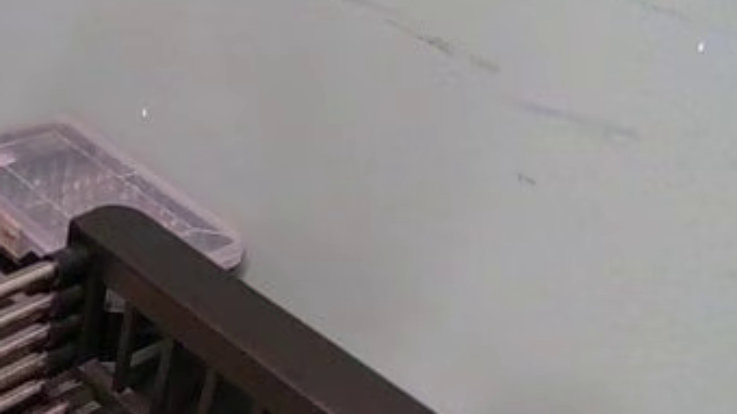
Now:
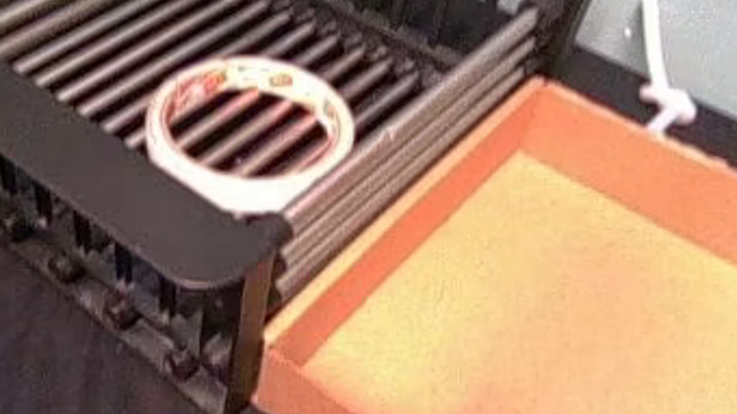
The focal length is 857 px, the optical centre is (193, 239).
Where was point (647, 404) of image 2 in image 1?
out of view
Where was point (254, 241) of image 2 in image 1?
out of view
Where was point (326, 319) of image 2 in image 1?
out of view
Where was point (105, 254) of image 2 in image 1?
out of view
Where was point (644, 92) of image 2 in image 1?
out of view
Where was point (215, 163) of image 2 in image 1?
out of view
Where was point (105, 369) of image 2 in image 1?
out of view
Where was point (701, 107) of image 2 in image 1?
out of view
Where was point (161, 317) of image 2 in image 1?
out of view
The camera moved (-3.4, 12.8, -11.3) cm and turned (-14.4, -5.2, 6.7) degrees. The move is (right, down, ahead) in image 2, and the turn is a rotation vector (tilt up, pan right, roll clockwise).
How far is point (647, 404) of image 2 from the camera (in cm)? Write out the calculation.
In image 1: out of view, so can't triangulate
Estimated depth ≈ 31.1 cm
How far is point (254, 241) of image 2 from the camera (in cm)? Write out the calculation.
In image 1: out of view, so can't triangulate
Estimated depth ≈ 24.6 cm
